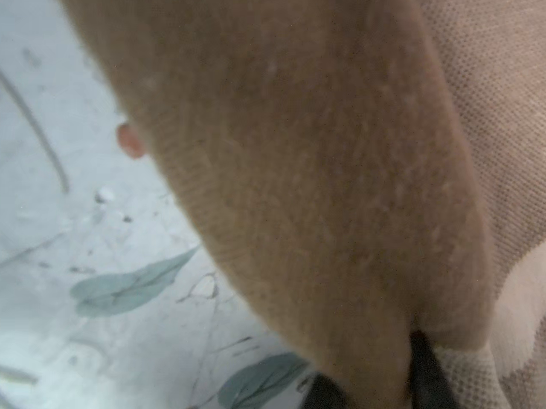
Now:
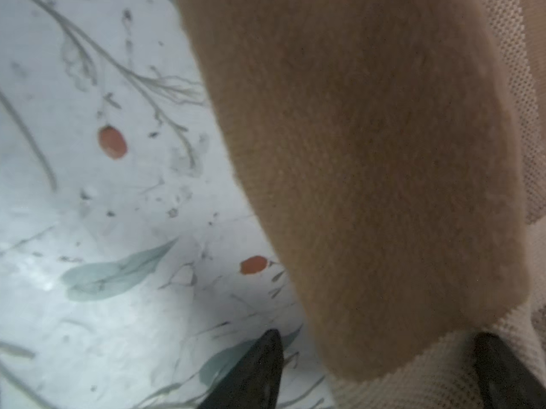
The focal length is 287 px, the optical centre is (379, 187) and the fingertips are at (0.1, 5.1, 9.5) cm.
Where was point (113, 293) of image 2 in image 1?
[127, 307]
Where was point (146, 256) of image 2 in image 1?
[164, 266]
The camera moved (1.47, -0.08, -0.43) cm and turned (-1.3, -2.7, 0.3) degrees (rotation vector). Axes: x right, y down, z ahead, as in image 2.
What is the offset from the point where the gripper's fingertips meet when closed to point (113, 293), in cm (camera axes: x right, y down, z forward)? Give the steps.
Match in image 1: (127, 307)
Lens distortion: small
Corrected for the turn = (127, 307) rotated by (1.3, 2.7, -0.3) degrees = (153, 296)
Disparity in x = 153 − 113 = 40 px
Pixels from centre = 153 − 379 = -226 px
Depth = (focal length × move right − pixels from centre × move ahead) ÷ disparity = (287 × 1.47 − (-226) × (-0.43)) ÷ 40 = (421.89 − 97.18) ÷ 40 = 324.71 ÷ 40 = 8.1 cm
Right of the camera ≈ -7.6 cm
Down from the camera ≈ 2.8 cm
Offset = (right, down, depth) − fingertips = (-7.6, 2.8, 8.1) − (0.1, 5.1, 9.5) = (-7.7, -2.3, -1.4) cm
Between the fingers? no
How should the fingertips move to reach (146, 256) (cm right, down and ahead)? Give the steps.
Match in image 1: (164, 266)
Lens distortion: small
Corrected for the turn = (164, 266) rotated by (1.3, 2.7, -0.3) degrees = (186, 258)
Disparity in x = 186 − 146 = 40 px
Pixels from centre = 186 − 379 = -193 px
Depth = (focal length × move right − pixels from centre × move ahead) ÷ disparity = (287 × 1.47 − (-193) × (-0.43)) ÷ 40 = (421.89 − 82.99) ÷ 40 = 338.9 ÷ 40 = 8.5 cm
Right of the camera = (x − centre x) × depth ÷ focal length = (146 − 379) × 8.5 ÷ 287 = -6.9 cm
Down from the camera = (y − centre y) × depth ÷ focal length = (256 − 187) × 8.5 ÷ 287 = 2.0 cm
Offset = (right, down, depth) − fingertips = (-6.9, 2.0, 8.5) − (0.1, 5.1, 9.5) = (-7.0, -3.1, -1.0) cm
Between the fingers? no
